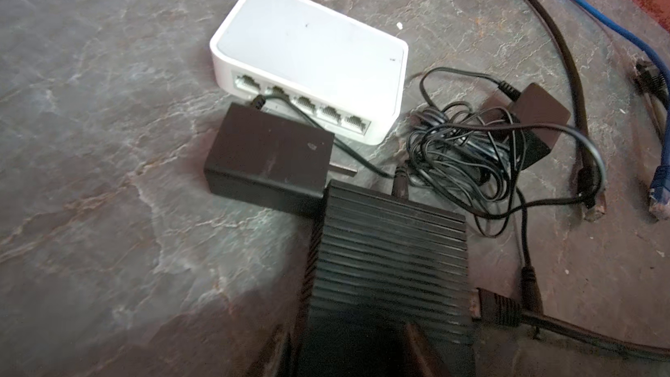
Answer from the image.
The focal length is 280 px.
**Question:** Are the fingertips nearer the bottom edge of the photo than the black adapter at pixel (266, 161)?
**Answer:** yes

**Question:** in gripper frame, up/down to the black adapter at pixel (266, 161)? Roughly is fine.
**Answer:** 0.04 m up

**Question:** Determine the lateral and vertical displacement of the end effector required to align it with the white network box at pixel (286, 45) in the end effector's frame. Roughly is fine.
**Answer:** 0.03 m to the left / 0.08 m up

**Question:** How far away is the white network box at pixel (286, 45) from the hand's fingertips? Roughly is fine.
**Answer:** 0.14 m

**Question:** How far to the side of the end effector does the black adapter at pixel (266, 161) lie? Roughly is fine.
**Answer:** 0.03 m to the left

